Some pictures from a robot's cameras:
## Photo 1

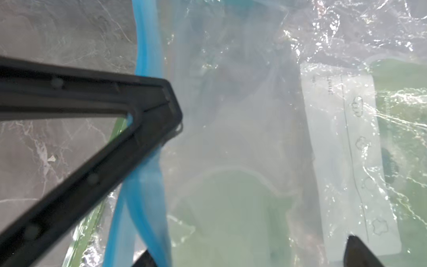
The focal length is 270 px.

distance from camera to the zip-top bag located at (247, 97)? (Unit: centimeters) 23.8 cm
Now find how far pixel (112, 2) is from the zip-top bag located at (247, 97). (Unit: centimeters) 17.1 cm
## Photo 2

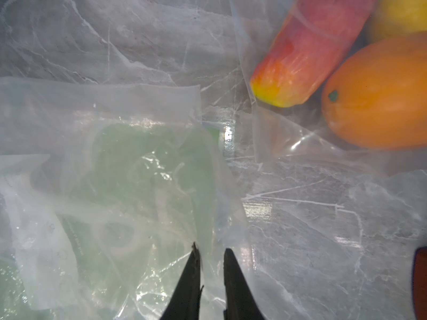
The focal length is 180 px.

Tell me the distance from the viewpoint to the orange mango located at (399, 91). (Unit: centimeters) 10.7 cm
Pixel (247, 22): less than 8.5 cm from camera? no
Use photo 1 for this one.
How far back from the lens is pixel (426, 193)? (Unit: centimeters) 19.4 cm
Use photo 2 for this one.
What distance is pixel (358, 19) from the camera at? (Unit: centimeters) 12.7 cm
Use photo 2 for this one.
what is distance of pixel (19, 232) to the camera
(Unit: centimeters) 16.5 cm
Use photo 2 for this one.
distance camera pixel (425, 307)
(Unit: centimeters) 18.6 cm
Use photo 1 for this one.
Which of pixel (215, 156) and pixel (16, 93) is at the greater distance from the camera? pixel (215, 156)
